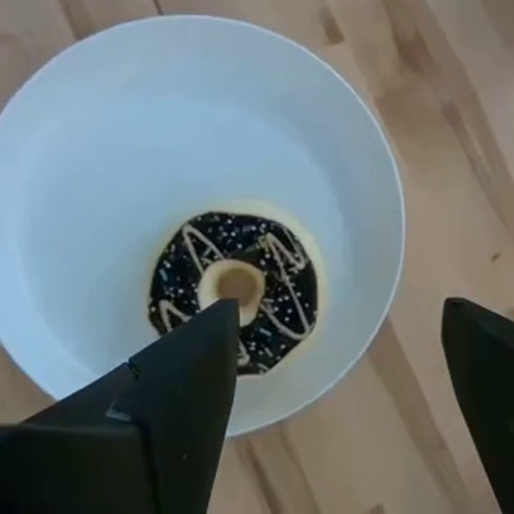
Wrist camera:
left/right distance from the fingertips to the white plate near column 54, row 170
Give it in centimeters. left: 12.8 cm
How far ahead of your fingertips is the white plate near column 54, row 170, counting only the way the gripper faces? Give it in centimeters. ~12.7 cm
